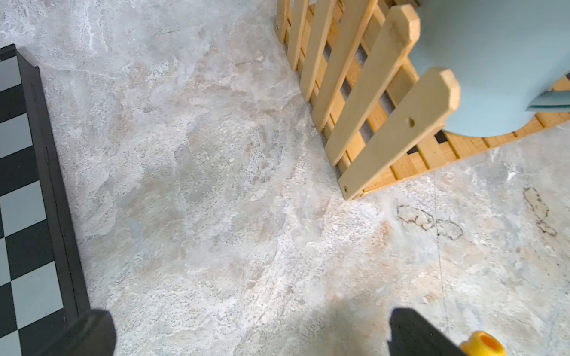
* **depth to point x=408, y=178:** 28.3 centimeters
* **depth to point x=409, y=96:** 15.4 centimeters
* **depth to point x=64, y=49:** 31.4 centimeters
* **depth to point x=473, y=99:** 26.2 centimeters
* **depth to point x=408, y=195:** 29.7 centimeters
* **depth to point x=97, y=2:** 33.7 centimeters
